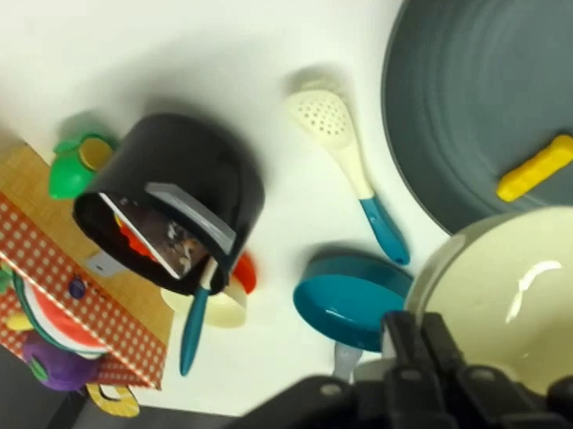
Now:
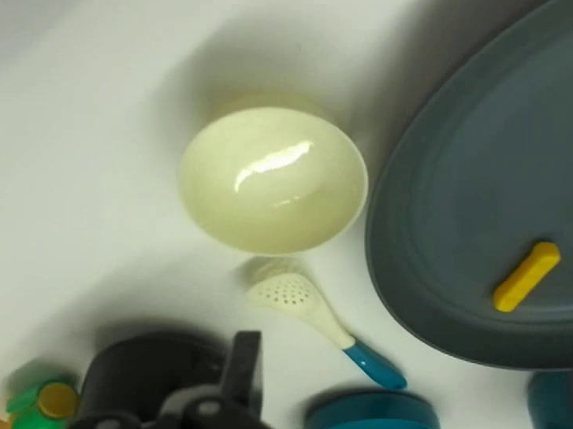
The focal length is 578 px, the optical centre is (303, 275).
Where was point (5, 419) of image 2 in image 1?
[48, 161]
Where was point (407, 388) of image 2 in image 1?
[407, 265]
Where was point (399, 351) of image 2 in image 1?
[411, 222]
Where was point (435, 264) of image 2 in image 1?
[471, 133]
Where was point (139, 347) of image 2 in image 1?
[177, 122]
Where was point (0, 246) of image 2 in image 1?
out of view
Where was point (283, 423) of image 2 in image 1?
[286, 261]
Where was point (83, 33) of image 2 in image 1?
out of view
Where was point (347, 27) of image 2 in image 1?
out of view
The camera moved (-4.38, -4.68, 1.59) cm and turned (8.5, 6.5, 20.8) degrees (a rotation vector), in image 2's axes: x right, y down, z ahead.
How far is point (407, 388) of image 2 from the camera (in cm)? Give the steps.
In image 1: (407, 265)
Lens distortion: small
Without the rotation = (407, 265) rotated by (-8.5, -6.5, -20.8) degrees = (347, 325)
Parallax in y = 325 − 388 = -63 px
Pixels from centre = 325 − 275 = 50 px
Depth = (focal length × move down − pixels from centre × move ahead) ÷ parallax = (578 × (-4.68) − 50 × 1.59) ÷ (-63) = (-2705.04 − 79.5) ÷ (-63) = -2784.54 ÷ (-63) = 44.2 cm
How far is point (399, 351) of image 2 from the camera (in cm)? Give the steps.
In image 1: (411, 222)
Lens distortion: small
Without the rotation = (411, 222) rotated by (-8.5, -6.5, -20.8) degrees = (335, 284)
Parallax in y = 284 − 351 = -67 px
Pixels from centre = 284 − 275 = 9 px
Depth = (focal length × move down − pixels from centre × move ahead) ÷ parallax = (578 × (-4.68) − 9 × 1.59) ÷ (-67) = (-2705.04 − 14.31) ÷ (-67) = -2719.35 ÷ (-67) = 40.6 cm
